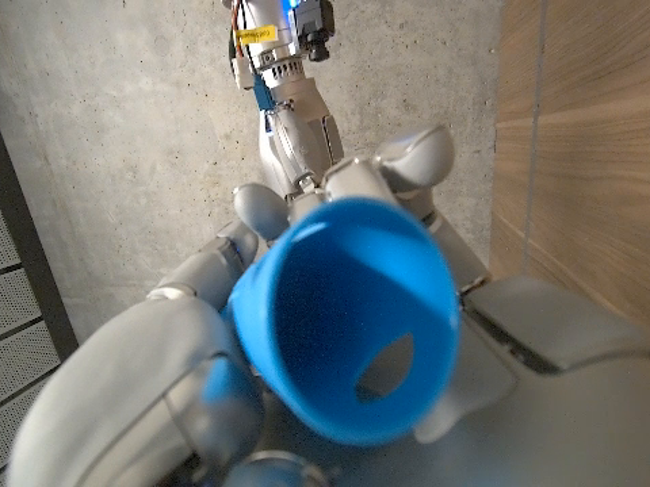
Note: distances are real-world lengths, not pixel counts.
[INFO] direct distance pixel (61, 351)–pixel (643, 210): 164.8 centimeters.
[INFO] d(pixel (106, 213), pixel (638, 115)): 125.6 centimeters.
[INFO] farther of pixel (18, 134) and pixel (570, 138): Pixel (18, 134).
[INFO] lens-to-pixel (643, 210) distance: 26.1 centimeters.
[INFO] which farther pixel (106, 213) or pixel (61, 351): Pixel (61, 351).
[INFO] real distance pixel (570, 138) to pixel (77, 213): 134.1 centimeters.
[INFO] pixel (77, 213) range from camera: 104.2 centimeters.
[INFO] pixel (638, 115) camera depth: 26.5 centimeters.
